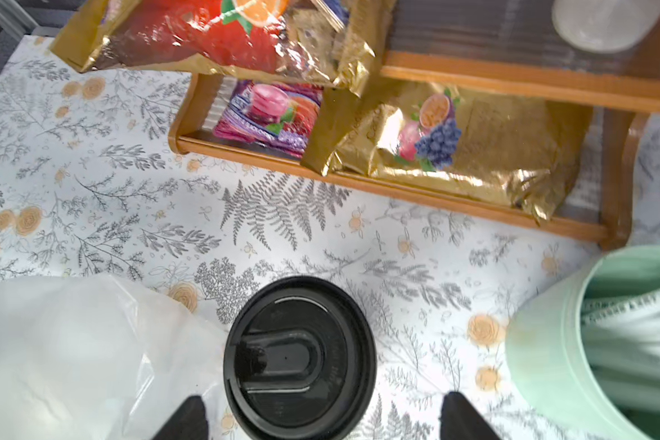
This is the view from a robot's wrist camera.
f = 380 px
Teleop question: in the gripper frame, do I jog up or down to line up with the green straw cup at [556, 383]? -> Go down.
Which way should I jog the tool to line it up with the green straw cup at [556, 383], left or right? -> Should be right.
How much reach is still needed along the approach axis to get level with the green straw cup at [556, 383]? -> 11.2 cm or so.
